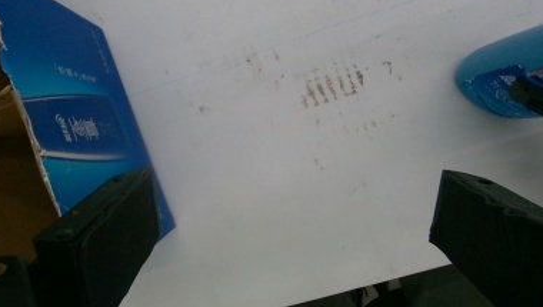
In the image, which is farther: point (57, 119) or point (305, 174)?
point (305, 174)

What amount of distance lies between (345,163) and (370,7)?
172 millimetres

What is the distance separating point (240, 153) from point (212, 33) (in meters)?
0.139

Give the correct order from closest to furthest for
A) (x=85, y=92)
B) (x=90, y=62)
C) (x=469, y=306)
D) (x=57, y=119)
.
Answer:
1. (x=57, y=119)
2. (x=85, y=92)
3. (x=90, y=62)
4. (x=469, y=306)

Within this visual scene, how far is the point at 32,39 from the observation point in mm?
227

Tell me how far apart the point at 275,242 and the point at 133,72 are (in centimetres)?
25.8

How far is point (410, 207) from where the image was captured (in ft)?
1.181

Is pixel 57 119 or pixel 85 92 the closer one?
pixel 57 119

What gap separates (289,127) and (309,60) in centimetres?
7.7

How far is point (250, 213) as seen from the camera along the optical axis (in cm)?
36.6

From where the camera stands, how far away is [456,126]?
13.77 inches

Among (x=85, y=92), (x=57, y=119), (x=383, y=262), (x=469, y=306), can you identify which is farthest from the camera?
(x=469, y=306)

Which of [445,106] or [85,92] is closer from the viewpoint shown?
[85,92]

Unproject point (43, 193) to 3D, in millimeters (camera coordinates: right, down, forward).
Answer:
(-232, 41, 306)

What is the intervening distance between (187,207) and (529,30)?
367 millimetres

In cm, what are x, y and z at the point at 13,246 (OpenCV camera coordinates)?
(-22.4, 8.1, 26.0)

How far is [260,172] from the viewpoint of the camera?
14.23 inches

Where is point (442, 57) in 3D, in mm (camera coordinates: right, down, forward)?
(186, -104, 343)

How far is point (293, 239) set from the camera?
1.207 ft

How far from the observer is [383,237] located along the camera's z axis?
0.364 m

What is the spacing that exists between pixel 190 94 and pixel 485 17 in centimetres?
33.1

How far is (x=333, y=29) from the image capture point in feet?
1.129

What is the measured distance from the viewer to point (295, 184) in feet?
1.186
